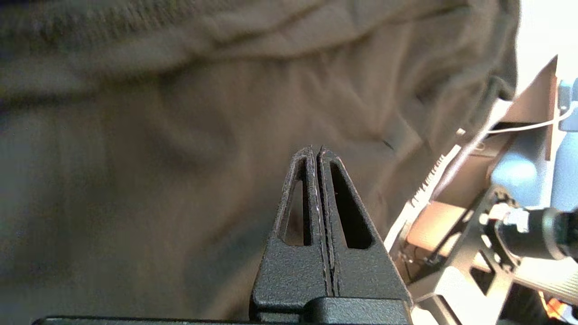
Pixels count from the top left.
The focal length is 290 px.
What's the depth of pixel <520, 141> in this frame?
(1) 104 cm
(2) 485 cm
(3) 224 cm
(4) 1049 cm
Answer:
1
Camera-to-pixel <512, 148> range?
(1) 105 cm
(2) 225 cm
(3) 481 cm
(4) 49 cm
Answer:
1
Which one is farther, camera-wise: pixel <475, 280> or pixel <490, 158>?
(1) pixel <490, 158>
(2) pixel <475, 280>
Answer:
1
Depth of pixel <538, 157> from the viewer?
(1) 187 cm
(2) 100 cm
Answer:
2
depth of pixel <452, 264>
(1) 43 cm
(2) 20 cm
(3) 192 cm
(4) 91 cm
Answer:
1
What's the depth of pixel <529, 198> in this frame?
(1) 102 cm
(2) 47 cm
Answer:
1
